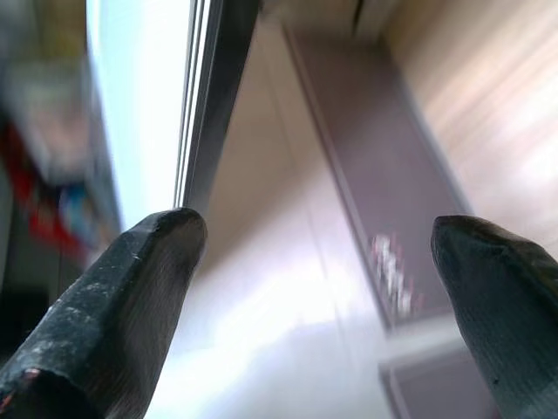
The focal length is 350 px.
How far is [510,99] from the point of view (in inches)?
38.78

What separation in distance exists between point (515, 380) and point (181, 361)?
2.284 feet

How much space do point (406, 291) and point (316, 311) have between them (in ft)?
0.90

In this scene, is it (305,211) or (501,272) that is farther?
(305,211)

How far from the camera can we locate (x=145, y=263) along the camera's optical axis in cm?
6.5

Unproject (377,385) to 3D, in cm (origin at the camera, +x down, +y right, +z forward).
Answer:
(39.0, 21.6, 76.5)

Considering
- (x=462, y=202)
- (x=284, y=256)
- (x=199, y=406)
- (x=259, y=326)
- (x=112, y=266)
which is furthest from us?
(x=462, y=202)

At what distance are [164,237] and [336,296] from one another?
82.3 cm

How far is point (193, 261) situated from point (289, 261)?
777mm

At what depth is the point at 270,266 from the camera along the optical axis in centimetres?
83.9

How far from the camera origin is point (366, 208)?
102.6cm

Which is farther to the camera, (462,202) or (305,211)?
(462,202)

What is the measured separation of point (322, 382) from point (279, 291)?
211mm

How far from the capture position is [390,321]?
0.86 metres

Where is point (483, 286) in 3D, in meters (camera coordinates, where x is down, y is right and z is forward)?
(0.017, 0.044, 0.075)

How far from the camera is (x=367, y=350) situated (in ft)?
2.61

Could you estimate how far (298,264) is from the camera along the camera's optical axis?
864 mm

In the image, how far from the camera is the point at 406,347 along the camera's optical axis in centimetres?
84.5

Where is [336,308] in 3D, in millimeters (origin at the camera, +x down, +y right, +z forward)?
(242, 135, 835)

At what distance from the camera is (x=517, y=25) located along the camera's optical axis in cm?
95.9

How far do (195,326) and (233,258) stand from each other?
0.17 meters

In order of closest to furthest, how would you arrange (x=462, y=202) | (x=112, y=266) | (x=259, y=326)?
(x=112, y=266) < (x=259, y=326) < (x=462, y=202)

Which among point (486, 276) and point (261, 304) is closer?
point (486, 276)
